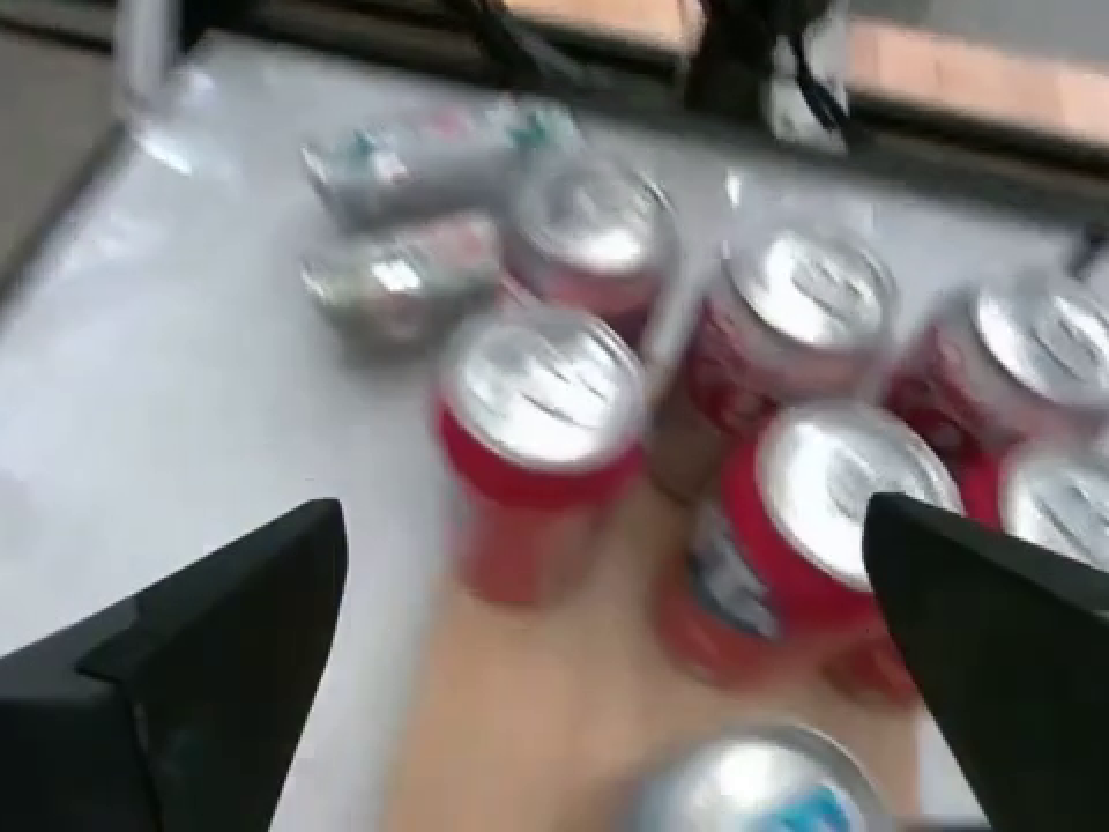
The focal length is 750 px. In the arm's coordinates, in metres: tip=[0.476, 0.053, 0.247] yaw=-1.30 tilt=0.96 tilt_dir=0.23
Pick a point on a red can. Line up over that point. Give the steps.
Red can: at (770, 590)
Going straight down, the gripper lands at: (519, 773)
Error right in the picture ≈ 0.061 m
Error up in the picture ≈ 0.030 m
Picture right, in the arm's axes = (cos(yaw), sin(yaw)) = (cos(-1.30), sin(-1.30)) = (0.267, -0.964)
Picture up, in the arm's axes = (-sin(yaw), cos(yaw)) = (0.964, 0.267)
Move = error right * picture right + error up * picture up = 0.061 * (0.267, -0.964) + 0.030 * (0.964, 0.267) = (0.045, -0.051) m
Goal = tip + move = (0.476, 0.053) + (0.045, -0.051) = (0.521, 0.002) m
Distance to move = sqrt(0.045^2 + (-0.051)^2) = 0.068 m
Lined up to begin with (within 0.02 m)? 0.068 >= 0.02, so no
